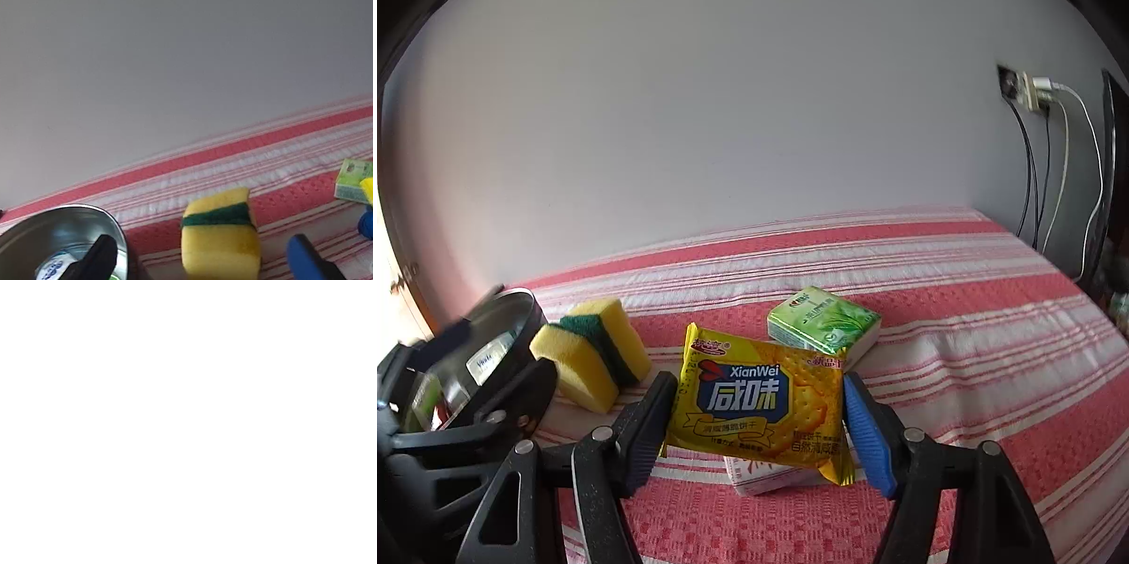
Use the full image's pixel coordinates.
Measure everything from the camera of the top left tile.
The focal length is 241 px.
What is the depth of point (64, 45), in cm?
30.6
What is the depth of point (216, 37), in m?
0.327
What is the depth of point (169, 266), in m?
0.197
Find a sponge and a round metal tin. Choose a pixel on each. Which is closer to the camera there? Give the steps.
Sponge: pixel (220, 246), depth ≈ 12.9 cm
Round metal tin: pixel (12, 257), depth ≈ 19.9 cm
Depths: 12.9 < 19.9
Closer to the camera: sponge
